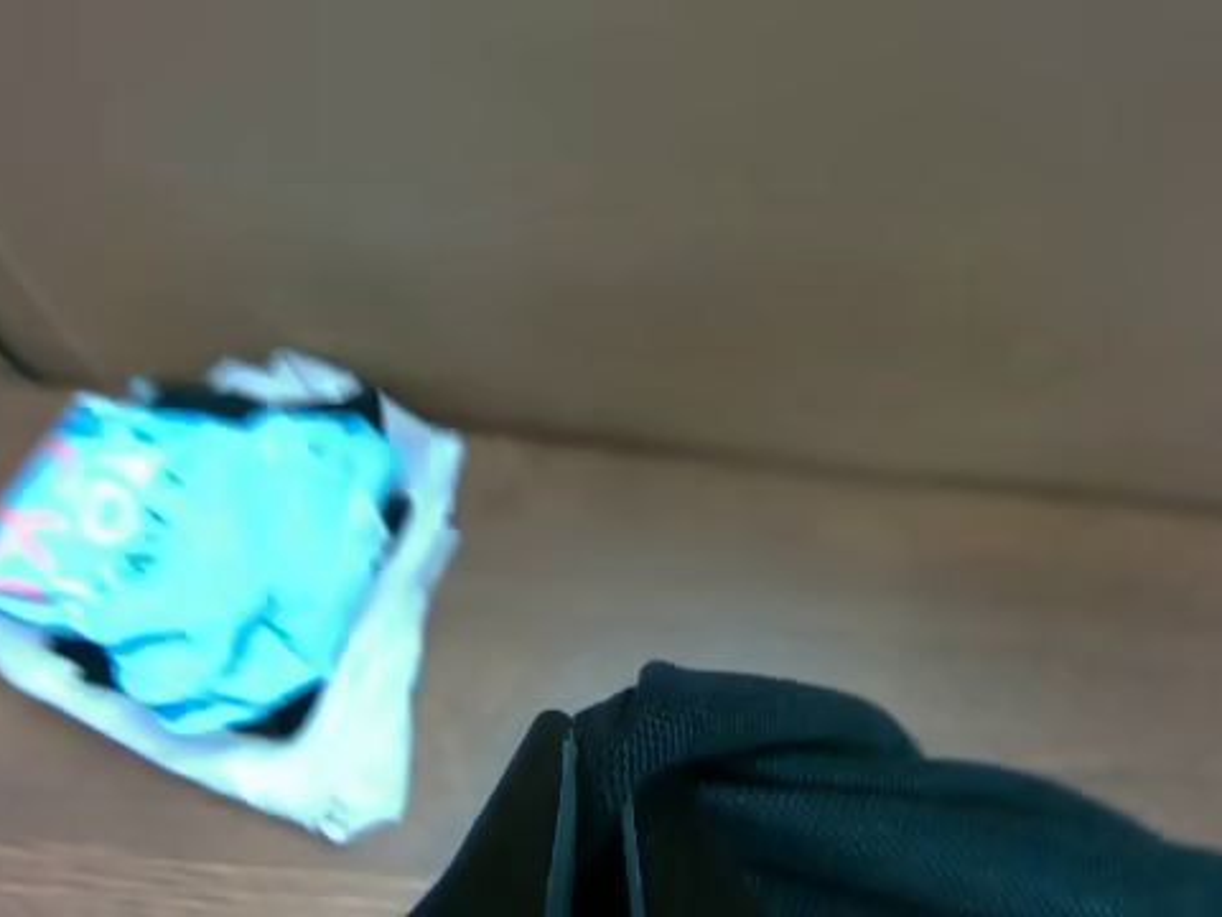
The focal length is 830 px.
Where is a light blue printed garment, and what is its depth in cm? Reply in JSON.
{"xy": [182, 543], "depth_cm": 48.9}
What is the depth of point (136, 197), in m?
0.55
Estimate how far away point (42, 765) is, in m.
0.56
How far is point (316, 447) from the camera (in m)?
0.55
